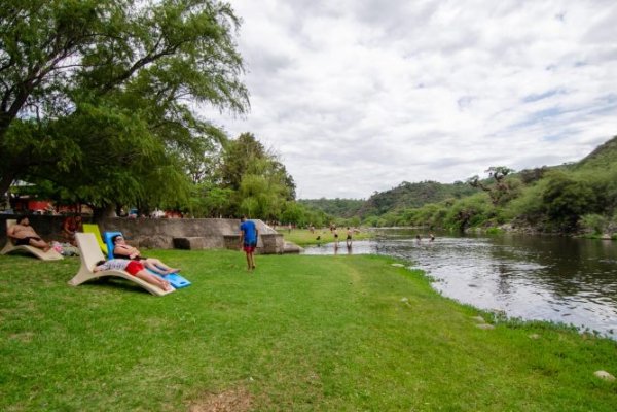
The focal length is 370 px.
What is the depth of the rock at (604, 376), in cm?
592.2
